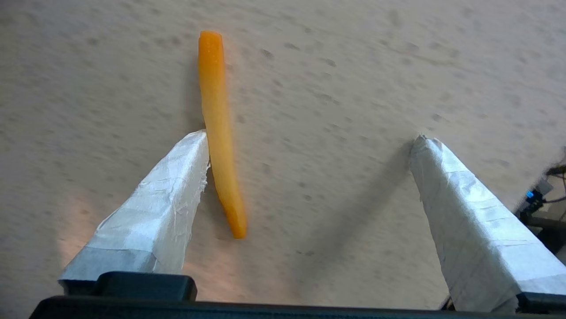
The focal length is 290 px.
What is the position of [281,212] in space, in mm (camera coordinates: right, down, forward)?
(-1, 25, 135)

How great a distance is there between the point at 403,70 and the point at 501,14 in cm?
3.4

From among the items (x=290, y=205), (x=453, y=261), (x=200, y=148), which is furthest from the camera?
(x=290, y=205)

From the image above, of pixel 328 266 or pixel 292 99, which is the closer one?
pixel 292 99

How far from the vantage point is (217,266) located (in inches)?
5.99

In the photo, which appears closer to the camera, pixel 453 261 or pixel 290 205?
pixel 453 261

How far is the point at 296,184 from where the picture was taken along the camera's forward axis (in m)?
0.128

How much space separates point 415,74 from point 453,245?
60 mm

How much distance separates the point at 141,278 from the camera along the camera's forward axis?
6.2 cm

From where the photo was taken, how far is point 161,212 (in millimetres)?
80

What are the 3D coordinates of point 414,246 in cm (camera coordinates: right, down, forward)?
(6.4, 4.2, 13.9)

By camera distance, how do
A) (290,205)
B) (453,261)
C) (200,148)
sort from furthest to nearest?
(290,205) → (200,148) → (453,261)

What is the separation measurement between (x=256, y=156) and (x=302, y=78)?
0.038m

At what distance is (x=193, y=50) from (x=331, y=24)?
0.173 feet

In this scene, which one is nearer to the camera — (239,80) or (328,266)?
(239,80)

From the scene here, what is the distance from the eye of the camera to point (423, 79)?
0.104 m

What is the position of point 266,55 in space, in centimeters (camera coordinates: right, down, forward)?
(-0.6, -3.9, 10.6)

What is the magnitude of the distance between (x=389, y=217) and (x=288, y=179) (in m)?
0.051

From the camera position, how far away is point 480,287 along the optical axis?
7.5 cm

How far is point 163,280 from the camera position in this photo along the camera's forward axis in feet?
0.203

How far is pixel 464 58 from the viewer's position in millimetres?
100

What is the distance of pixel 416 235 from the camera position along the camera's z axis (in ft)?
0.446
